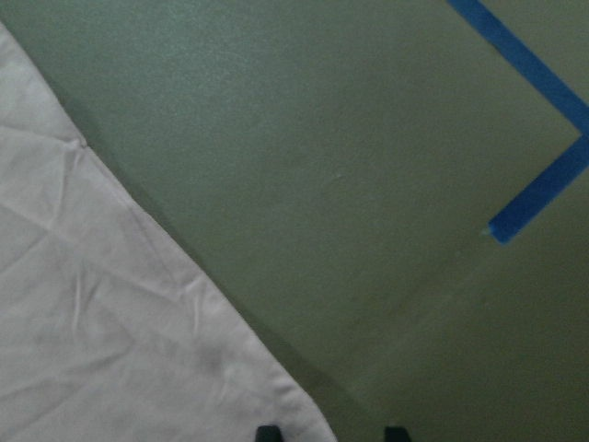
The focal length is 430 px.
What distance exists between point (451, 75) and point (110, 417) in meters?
0.184

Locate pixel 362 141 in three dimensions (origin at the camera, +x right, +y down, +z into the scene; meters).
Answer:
(0.026, -0.031, 0.168)

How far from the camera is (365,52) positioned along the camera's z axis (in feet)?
0.571

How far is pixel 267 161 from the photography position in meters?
0.167

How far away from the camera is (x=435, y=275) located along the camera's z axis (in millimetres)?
159

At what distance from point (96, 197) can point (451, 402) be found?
153mm

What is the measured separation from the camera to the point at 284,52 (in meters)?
0.174

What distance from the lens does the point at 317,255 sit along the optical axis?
0.528ft

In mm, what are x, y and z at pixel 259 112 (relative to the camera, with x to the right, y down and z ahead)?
(-15, -43, 170)

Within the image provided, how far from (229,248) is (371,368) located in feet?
0.224

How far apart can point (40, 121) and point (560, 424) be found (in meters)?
0.227

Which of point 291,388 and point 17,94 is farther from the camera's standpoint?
point 17,94

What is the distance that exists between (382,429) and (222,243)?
8.8cm

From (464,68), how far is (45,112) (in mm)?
170

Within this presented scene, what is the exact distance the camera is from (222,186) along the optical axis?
166 millimetres

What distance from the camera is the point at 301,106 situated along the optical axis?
17.1 cm

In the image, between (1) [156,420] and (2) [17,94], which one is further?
(2) [17,94]

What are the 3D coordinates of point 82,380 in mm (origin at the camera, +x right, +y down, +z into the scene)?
(-78, 59, 155)

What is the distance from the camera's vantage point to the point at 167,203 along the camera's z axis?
16.5cm

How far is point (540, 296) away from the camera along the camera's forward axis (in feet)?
0.515
